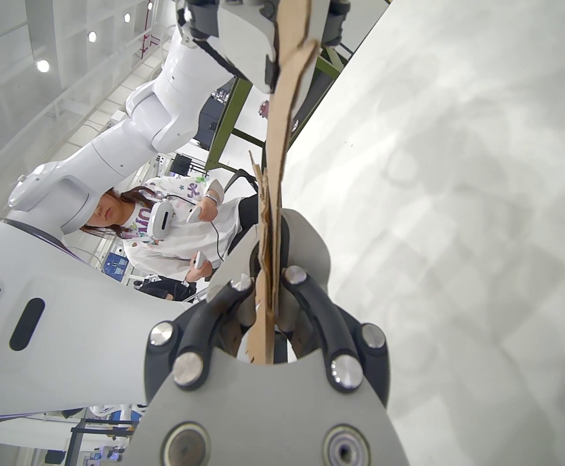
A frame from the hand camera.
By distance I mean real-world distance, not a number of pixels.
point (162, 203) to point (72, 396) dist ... 26.7 inches
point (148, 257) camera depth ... 34.2 inches
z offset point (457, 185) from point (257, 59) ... 5.0 inches
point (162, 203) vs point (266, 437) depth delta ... 31.5 inches
